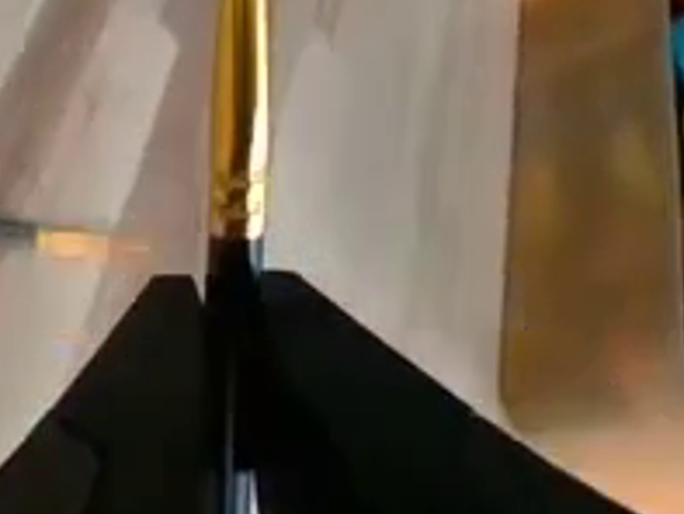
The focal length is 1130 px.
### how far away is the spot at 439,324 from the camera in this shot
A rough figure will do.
Looks like 383 millimetres.

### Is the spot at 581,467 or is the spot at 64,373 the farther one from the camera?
The spot at 581,467 sits farther back.

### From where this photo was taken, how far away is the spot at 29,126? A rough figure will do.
Looks like 270 millimetres.

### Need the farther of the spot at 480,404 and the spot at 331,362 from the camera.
the spot at 480,404

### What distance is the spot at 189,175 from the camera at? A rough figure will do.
It's 310 millimetres away.

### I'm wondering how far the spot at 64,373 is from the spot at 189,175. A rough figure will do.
75 millimetres or so.

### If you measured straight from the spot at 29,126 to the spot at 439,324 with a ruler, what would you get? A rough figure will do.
Around 164 millimetres, point to point.

